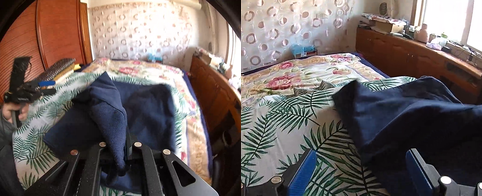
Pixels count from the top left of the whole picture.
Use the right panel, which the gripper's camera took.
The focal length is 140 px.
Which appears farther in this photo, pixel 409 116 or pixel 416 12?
pixel 416 12

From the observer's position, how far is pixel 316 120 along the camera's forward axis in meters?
0.26

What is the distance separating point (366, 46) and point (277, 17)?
4.316 feet

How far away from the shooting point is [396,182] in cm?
16.1

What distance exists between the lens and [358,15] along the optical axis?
1.98 metres

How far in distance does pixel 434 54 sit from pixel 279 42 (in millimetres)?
1817

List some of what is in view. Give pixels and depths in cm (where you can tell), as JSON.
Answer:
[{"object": "wooden table", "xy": [434, 58], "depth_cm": 122.7}, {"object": "window", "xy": [469, 4]}, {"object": "bed", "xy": [275, 121], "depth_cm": 24.2}]

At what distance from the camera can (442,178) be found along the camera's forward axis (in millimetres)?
64

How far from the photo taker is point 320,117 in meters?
0.27

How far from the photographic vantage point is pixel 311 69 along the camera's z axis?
1100 millimetres

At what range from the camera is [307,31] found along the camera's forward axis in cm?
172.2

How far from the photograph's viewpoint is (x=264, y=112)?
0.26m

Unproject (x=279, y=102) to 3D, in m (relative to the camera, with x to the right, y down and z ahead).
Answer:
(-0.184, 0.007, 0.289)

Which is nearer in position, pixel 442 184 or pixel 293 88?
pixel 442 184

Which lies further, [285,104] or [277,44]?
[277,44]

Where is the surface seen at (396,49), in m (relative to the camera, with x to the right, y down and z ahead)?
(0.405, -0.580, 1.583)

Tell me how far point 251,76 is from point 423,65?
159.2 centimetres

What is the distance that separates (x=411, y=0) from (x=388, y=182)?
2154mm
